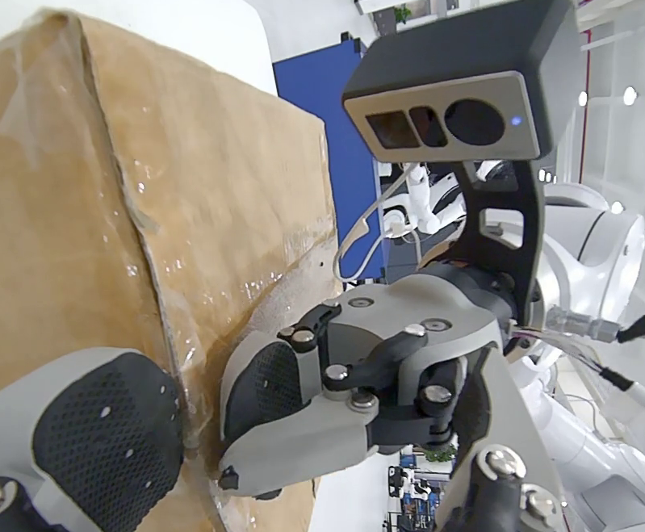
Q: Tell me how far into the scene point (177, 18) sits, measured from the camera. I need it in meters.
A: 0.463 meters
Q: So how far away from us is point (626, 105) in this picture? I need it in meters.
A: 5.931 meters
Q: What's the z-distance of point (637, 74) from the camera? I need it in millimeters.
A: 5707 millimeters
